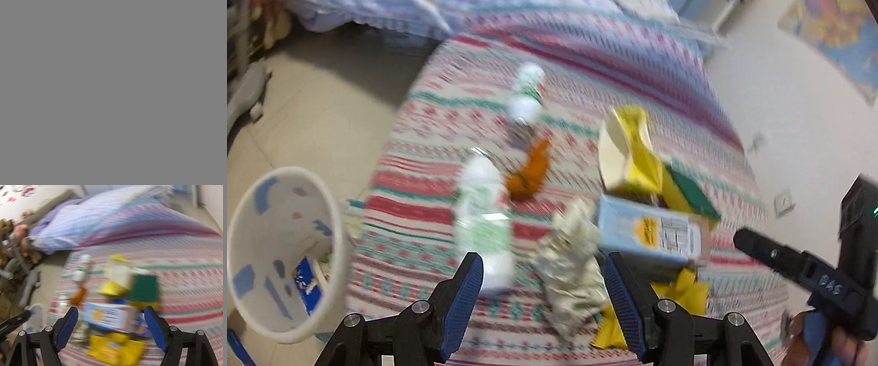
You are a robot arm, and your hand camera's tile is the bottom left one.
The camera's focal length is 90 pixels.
Operator: The spot at <137, 250> vs the spot at <161, 336>, which is nearer the lens? Reply in plain English.
Robot: The spot at <161, 336>, I think.
Operator: I'm wondering how far the spot at <74, 312> is from the spot at <161, 336>. Reply in plain English.
Robot: About 9.0 centimeters apart.
Operator: Please compute the straight-line distance between the spot at <166, 311> and the spot at <137, 250>. Reply in plain English.
Robot: It's about 19.4 centimeters.
Operator: Depth-wise, the spot at <84, 293> or the spot at <92, 312>: which comes first? Reply in plain English.
Robot: The spot at <92, 312> is closest.
Operator: Estimate the camera's range to the spot at <166, 311>. Reply in plain English.
Robot: I'd estimate 16.2 centimeters.
Operator: the depth at the spot at <74, 312>? Reply in plain English.
Robot: Its depth is about 9.4 centimeters.
Operator: Give the depth of the spot at <177, 258> relative to the camera. Reply in plain English.
Robot: The camera is 21.0 centimeters from the spot at <177, 258>.
Operator: Any idea how far the spot at <84, 293> is from the spot at <177, 258>? Reply in plain English.
Robot: ~28.5 centimeters
